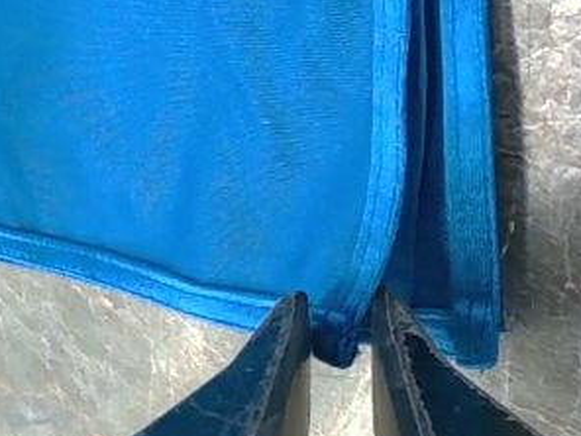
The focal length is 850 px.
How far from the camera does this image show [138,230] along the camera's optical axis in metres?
0.209

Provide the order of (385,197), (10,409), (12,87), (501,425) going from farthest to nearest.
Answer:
(10,409), (12,87), (385,197), (501,425)

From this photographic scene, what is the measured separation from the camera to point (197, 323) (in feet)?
0.688

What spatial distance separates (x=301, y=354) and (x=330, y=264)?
4.4 cm

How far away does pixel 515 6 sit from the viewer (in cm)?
13.1

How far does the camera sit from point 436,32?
14.0cm

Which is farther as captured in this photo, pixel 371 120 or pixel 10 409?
pixel 10 409

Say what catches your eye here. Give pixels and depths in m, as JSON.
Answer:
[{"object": "napkin", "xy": [112, 0], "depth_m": 0.194}]

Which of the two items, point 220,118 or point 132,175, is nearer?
point 220,118

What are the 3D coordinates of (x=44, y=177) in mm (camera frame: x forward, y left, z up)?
(231, 65, 11)

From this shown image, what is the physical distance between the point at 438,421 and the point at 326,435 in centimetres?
10.3

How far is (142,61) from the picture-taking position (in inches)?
7.59

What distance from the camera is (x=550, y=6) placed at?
0.127 m

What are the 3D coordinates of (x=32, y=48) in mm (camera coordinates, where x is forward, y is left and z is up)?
(219, 65, 43)

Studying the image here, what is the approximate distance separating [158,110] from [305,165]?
0.145 ft

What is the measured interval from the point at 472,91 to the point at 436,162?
15mm

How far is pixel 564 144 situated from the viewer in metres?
0.132

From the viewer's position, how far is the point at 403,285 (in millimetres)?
155
